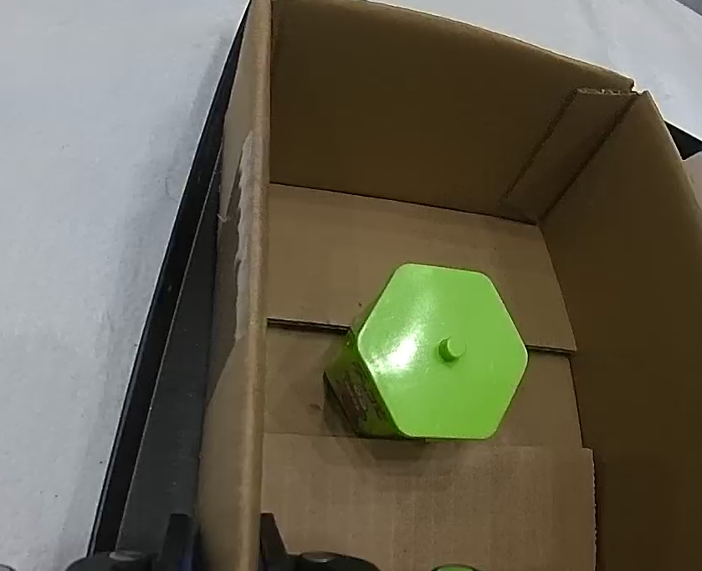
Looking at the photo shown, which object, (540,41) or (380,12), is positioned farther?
(540,41)

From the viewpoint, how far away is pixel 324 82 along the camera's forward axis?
214 mm

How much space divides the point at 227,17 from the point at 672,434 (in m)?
0.308

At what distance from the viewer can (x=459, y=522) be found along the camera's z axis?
0.679 ft

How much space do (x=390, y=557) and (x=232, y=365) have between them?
104 mm

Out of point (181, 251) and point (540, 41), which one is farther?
point (540, 41)

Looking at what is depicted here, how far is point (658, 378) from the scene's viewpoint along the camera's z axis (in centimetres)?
20.3

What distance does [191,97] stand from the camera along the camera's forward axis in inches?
11.69

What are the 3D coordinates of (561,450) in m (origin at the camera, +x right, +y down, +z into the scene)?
(0.086, 0.062, 0.232)

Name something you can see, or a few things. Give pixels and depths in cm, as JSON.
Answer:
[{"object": "green hexagonal container", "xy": [439, 352], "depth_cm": 18.6}, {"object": "open cardboard box", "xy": [648, 357], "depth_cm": 20.8}]

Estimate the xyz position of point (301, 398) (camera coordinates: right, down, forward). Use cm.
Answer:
(-1.7, 3.9, 21.6)

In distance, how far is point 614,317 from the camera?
23.0cm

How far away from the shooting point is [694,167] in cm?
32.4

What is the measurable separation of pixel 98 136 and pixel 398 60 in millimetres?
149

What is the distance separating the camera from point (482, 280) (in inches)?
7.86

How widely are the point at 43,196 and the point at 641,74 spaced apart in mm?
424

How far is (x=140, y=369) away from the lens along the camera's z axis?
0.695 feet

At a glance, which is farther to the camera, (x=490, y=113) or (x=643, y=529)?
(x=490, y=113)
